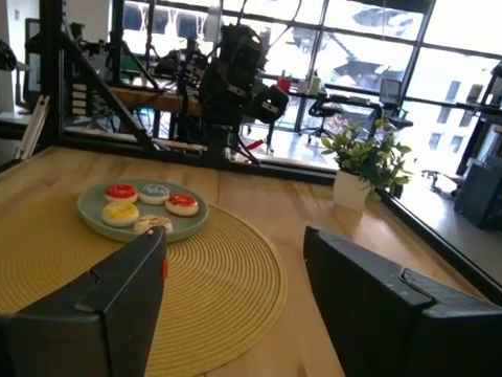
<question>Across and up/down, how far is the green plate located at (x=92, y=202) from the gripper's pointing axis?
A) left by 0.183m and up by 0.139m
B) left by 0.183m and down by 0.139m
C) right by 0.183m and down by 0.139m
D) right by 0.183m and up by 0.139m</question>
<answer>B) left by 0.183m and down by 0.139m</answer>
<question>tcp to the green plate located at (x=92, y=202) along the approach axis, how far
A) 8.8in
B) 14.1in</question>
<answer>B) 14.1in</answer>
